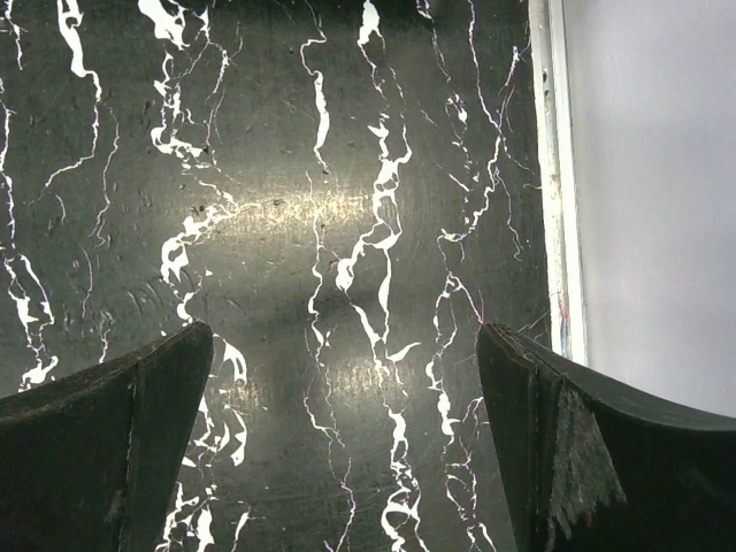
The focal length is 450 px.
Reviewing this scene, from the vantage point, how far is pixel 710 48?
23.7 cm

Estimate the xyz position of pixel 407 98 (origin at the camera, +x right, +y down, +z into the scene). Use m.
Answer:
(0.025, -0.119, 0.294)

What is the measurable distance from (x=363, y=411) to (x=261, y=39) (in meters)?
0.24

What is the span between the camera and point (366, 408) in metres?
0.30

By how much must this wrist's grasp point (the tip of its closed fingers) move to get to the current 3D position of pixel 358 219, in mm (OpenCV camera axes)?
(1, -56, 144)

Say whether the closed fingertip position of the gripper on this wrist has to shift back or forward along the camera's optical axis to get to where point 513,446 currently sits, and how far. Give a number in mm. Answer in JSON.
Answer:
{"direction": "back", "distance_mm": 34}

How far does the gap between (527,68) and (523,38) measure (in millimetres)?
20

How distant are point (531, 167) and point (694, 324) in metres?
0.14

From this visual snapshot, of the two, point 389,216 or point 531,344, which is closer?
point 531,344

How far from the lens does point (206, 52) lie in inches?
10.84

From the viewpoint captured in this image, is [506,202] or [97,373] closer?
[97,373]

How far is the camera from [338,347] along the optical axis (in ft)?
0.97

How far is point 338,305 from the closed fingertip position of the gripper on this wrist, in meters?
0.14

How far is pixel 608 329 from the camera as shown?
1.114 feet

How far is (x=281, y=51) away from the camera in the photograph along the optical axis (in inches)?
11.08

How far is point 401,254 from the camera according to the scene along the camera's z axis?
0.30 metres

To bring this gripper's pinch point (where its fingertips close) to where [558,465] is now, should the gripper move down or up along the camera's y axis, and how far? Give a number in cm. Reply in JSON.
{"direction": "down", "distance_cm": 2.0}

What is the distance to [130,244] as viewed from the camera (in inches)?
10.78

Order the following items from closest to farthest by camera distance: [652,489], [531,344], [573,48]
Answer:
[652,489]
[531,344]
[573,48]

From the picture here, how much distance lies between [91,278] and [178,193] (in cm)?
7.3

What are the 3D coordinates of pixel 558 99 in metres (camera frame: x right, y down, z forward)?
(0.140, -0.133, 0.331)

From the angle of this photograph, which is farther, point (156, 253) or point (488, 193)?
point (488, 193)

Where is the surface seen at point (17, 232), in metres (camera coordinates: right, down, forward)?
(-0.208, -0.028, 0.265)

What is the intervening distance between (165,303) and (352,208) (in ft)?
0.43

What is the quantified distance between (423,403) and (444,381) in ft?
0.07

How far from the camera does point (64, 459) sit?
74 millimetres

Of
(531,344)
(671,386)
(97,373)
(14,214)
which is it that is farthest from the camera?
(671,386)
